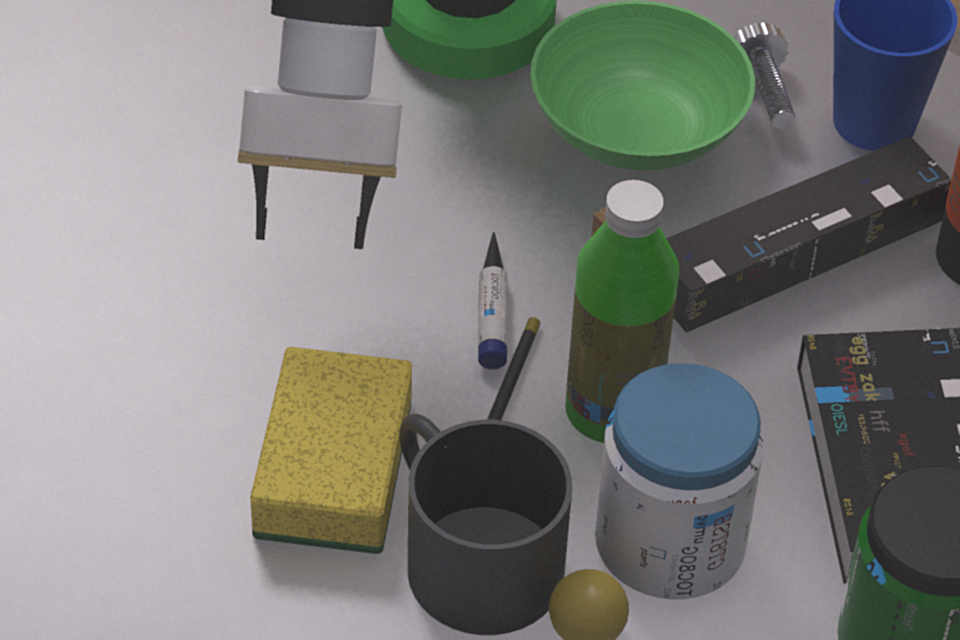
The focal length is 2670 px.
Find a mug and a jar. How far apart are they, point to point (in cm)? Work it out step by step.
Mug: at (486, 506), depth ≈ 149.0 cm
Jar: at (678, 481), depth ≈ 137.9 cm
Offset across the image ≈ 10.1 cm
Depth offset = 149.0 − 137.9 = 11.1 cm
Straight-line distance = √(offset across the image² + depth offset²) = √(10.1² + 11.1²) = 15.0 cm
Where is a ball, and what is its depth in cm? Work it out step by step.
Location: (589, 606)
Edge pixels: (549, 604), (628, 604)
Span in the image = 628 − 549 = 79 px
Actual span ≈ 4.2 cm
Depth = focal length × actual span / span in the image = 2670 × 4.2 / 79 = 141.9 cm
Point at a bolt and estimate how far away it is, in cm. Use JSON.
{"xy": [765, 66], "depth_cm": 170.4}
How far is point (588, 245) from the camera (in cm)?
145.0
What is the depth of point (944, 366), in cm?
153.5
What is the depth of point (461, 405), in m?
1.54
